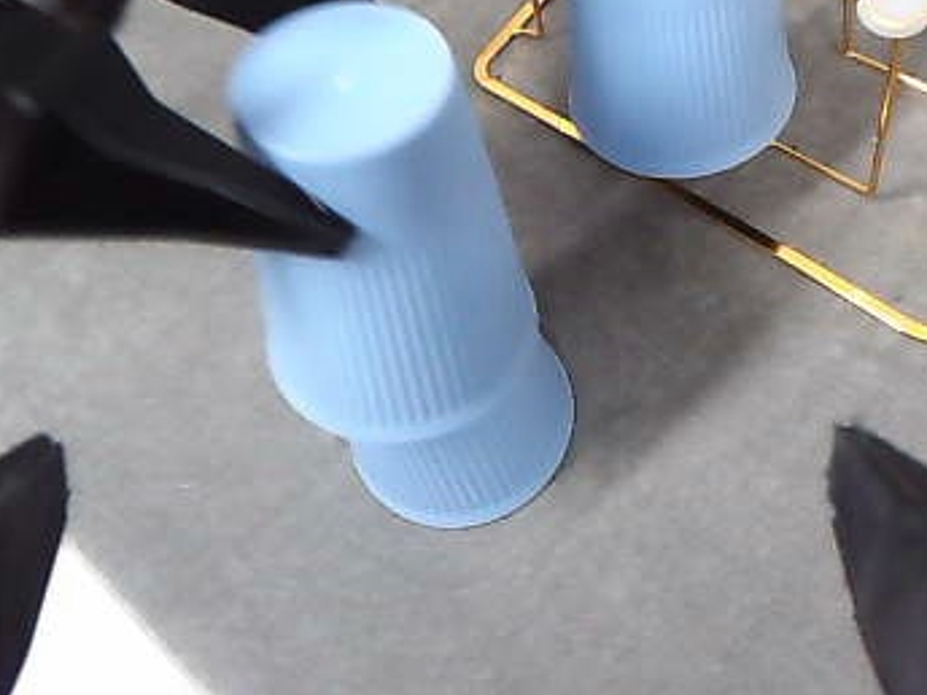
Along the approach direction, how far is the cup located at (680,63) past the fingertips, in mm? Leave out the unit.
275
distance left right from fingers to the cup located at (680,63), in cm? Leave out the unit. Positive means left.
-7
